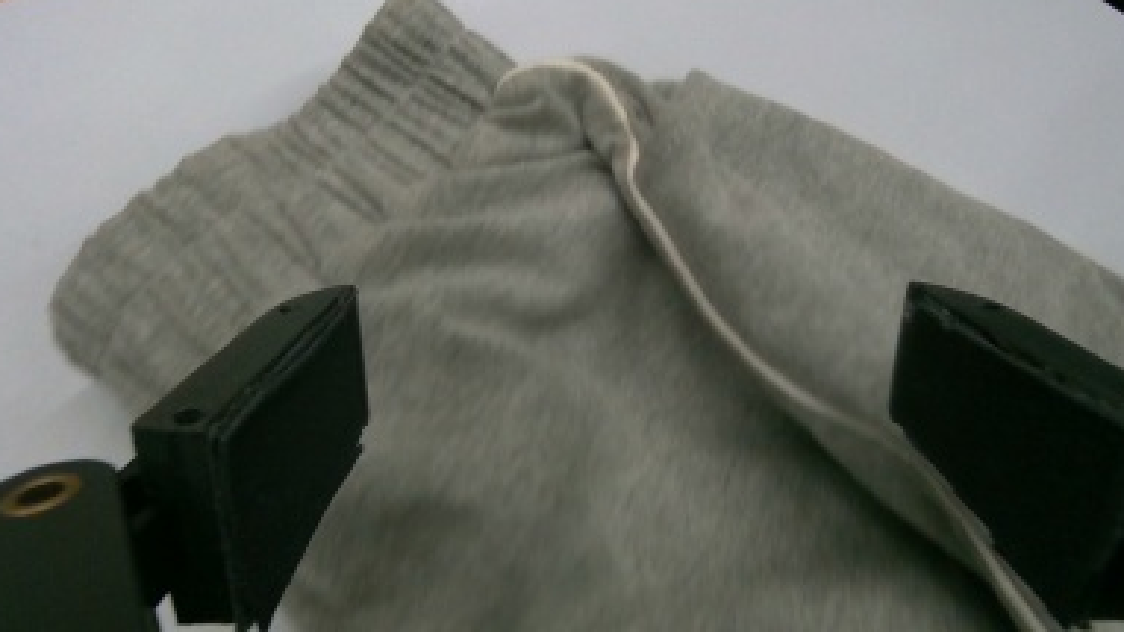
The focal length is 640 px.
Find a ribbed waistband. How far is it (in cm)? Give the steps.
Pixel: (278, 204)
Endpoints: (78, 363), (487, 42)
Apparent size = sqrt((487 - 78)^2 + (363 - 42)^2) = 520 px
Actual size: about 16.1 cm
Distance from the camera = focal length * actual size / apparent size = 640 * 16.1 / 520 = 19.8 cm
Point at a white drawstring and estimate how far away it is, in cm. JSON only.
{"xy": [695, 295], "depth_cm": 18.2}
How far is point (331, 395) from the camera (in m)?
0.084
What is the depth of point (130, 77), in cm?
21.0
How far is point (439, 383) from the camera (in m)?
0.162
